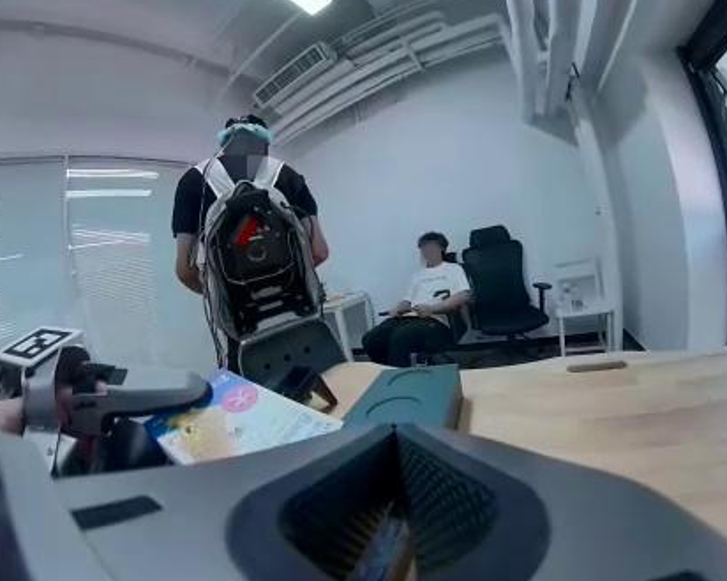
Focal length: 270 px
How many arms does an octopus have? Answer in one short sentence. An octopus has eight arms.
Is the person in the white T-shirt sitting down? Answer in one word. Yes.
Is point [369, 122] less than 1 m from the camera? No.
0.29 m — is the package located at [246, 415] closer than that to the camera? Yes.
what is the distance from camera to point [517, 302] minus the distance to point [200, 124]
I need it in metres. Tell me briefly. Estimated -0.39 m.
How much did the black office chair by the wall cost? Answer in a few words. I can't tell from the photo.
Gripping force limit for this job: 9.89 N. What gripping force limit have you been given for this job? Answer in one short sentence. My gripping force limit is 9.89 N.
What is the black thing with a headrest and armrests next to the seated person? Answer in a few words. An office chair.
